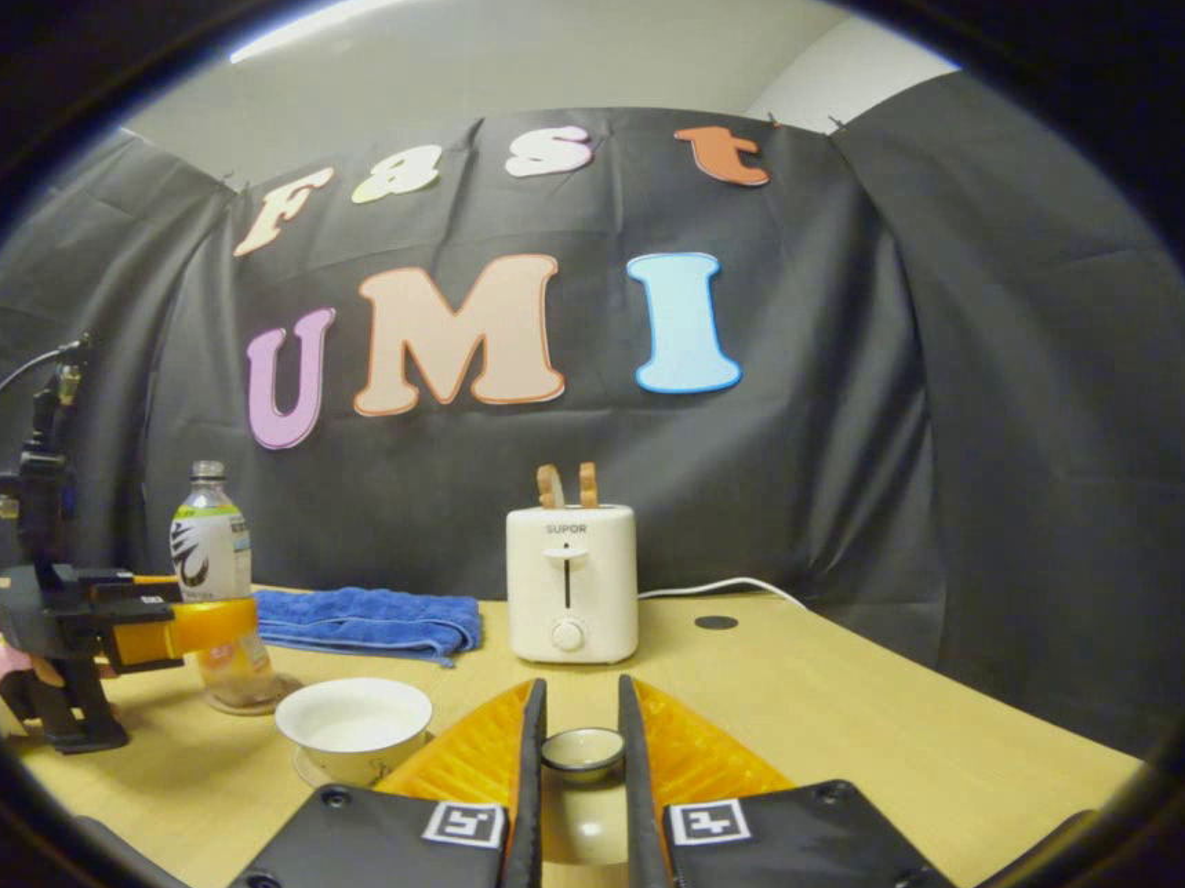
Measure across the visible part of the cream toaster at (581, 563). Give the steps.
Real size ≈ 13.3 cm
Opposite edges: (506, 565), (637, 563)
Size in pixels = sqrt((637 - 506)^2 + (565 - 563)^2) = 131 px
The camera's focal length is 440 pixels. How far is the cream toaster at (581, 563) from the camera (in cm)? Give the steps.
Distance = focal length * real size / size in pixels = 440 * 13.3 / 131 = 44.7 cm
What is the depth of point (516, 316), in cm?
72.5
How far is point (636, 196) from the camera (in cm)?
70.8
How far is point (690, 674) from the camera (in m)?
0.396
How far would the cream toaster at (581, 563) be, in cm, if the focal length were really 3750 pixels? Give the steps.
Distance = focal length * real size / size in pixels = 3750 * 13.3 / 131 = 380.7 cm
